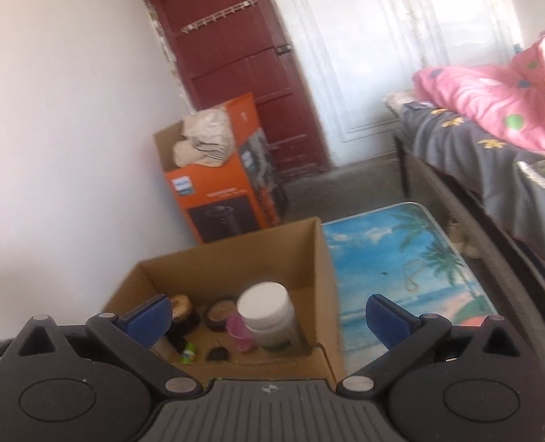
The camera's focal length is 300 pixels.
Q: What's the z-distance of pixel (x=60, y=236) from the camera?
A: Estimated at 870 millimeters.
Q: When you look at this photo, can you tell me which of the two, pixel (x=24, y=147) or pixel (x=175, y=47), is positioned farther away from the camera that took it?
A: I think pixel (x=175, y=47).
Q: How much distance separates the camera from pixel (x=10, y=277)?
A: 639 millimeters.
Q: I'd like to know which is nearer the camera: pixel (x=450, y=233) or pixel (x=315, y=185).
A: Going with pixel (x=450, y=233).
Q: From this vantage point, how far off is pixel (x=107, y=158)?
A: Approximately 1177 millimeters.
